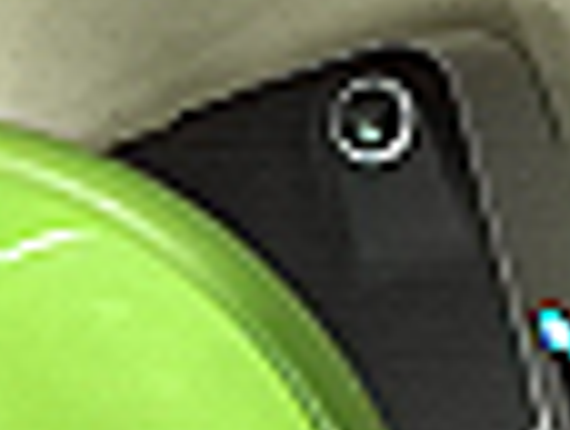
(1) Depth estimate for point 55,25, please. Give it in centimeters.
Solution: Approximately 110.8 centimeters.
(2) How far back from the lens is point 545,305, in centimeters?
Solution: Approximately 56.6 centimeters.
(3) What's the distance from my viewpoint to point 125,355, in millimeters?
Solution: Approximately 180 millimeters.
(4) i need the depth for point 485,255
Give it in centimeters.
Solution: Approximately 53.9 centimeters.
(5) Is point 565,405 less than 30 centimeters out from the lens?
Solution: No.
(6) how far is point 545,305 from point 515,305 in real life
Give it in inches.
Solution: Approximately 1.8 inches.
